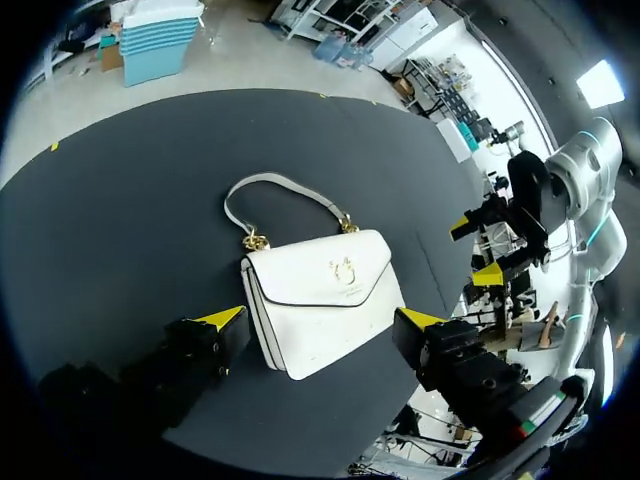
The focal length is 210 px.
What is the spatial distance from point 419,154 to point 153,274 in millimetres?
829

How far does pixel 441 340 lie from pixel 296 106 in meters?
0.454

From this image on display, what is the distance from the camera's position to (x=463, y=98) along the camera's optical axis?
3318 mm

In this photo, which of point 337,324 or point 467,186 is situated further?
point 467,186

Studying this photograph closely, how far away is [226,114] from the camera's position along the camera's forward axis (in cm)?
28.1

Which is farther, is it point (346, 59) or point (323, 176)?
point (346, 59)

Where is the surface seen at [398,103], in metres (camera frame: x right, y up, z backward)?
(1.608, 2.747, -3.477)

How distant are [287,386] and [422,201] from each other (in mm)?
562

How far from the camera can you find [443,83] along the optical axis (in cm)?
341.3

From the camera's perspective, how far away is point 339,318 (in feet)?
0.734

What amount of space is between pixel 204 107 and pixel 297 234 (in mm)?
264

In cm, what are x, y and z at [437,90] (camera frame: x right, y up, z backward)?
(283.2, 354.9, -357.9)

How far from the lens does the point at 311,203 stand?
1.062ft

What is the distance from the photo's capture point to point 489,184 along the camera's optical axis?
12.918 ft

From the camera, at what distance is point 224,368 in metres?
0.074

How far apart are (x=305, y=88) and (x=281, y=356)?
2313 millimetres

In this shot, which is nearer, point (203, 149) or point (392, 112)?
point (203, 149)

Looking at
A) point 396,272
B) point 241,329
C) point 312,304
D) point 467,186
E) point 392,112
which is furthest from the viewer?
point 467,186

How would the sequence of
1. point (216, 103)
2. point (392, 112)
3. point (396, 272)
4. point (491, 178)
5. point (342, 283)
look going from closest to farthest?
1. point (342, 283)
2. point (216, 103)
3. point (396, 272)
4. point (392, 112)
5. point (491, 178)

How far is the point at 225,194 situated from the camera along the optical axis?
0.250m

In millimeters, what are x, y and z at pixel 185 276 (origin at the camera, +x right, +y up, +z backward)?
(-147, -42, -196)

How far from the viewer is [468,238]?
762 millimetres

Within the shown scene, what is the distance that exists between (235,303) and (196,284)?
5.0cm
